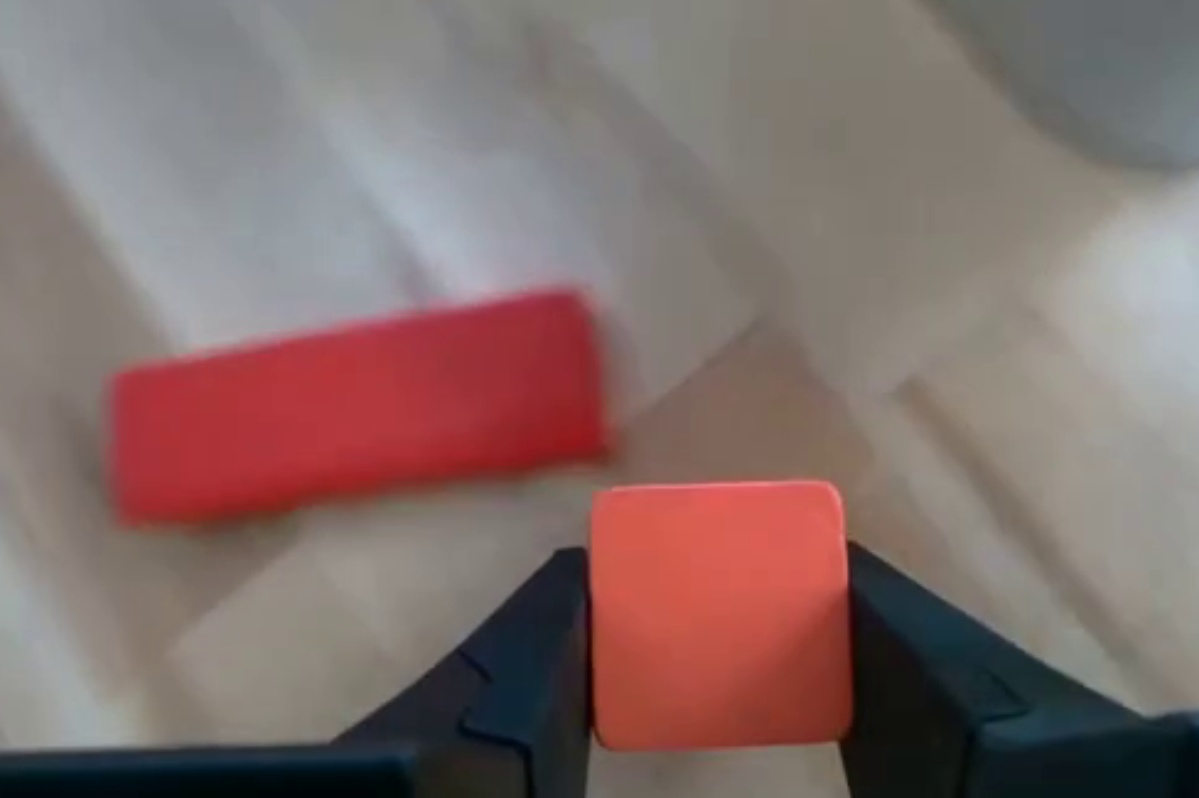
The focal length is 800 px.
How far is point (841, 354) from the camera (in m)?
0.128
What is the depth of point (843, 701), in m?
0.086
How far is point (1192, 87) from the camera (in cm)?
12.7
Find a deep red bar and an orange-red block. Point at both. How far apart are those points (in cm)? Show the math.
Deep red bar: pixel (445, 394), depth: about 11.8 cm
Orange-red block: pixel (718, 556), depth: about 9.3 cm
Offset across the image: about 4.3 cm
Depth offset = 11.8 - 9.3 = 2.5 cm
Total distance = sqrt(offset across the image^2 + depth offset^2) = sqrt(4.3^2 + 2.5^2) = 5.0 cm
